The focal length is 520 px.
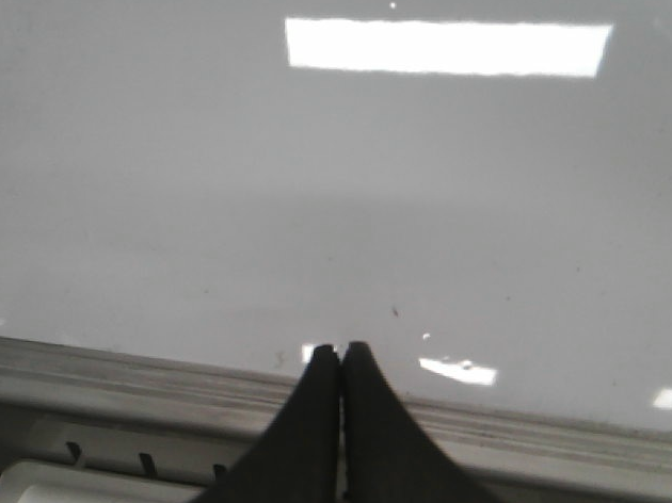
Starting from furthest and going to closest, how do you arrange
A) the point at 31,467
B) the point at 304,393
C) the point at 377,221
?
1. the point at 31,467
2. the point at 377,221
3. the point at 304,393

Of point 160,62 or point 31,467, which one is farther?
point 31,467

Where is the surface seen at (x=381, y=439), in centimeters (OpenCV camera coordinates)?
(0.7, 2.7, 7.7)

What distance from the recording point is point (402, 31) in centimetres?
17.8

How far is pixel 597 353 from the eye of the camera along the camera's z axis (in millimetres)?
174

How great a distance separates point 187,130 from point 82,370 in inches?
3.44

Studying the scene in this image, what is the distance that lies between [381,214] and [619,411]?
0.100 m

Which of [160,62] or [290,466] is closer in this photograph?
[290,466]

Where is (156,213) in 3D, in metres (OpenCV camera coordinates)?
(-0.061, -0.013, 0.179)

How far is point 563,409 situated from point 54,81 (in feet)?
0.675

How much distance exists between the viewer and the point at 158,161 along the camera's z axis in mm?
180

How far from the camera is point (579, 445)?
0.168 meters

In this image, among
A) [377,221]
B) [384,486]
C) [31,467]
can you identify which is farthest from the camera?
[31,467]

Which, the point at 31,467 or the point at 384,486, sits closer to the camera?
the point at 384,486

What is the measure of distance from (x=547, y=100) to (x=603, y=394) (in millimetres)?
98

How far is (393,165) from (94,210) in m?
0.103

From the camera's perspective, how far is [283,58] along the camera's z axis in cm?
17.9

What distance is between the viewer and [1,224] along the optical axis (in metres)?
0.183

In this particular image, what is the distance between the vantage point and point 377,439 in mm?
77

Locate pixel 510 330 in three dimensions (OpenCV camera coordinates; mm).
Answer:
(58, 27, 176)

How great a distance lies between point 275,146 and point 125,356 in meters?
0.086

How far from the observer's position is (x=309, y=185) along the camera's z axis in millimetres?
176

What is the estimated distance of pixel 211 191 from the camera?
7.00 inches
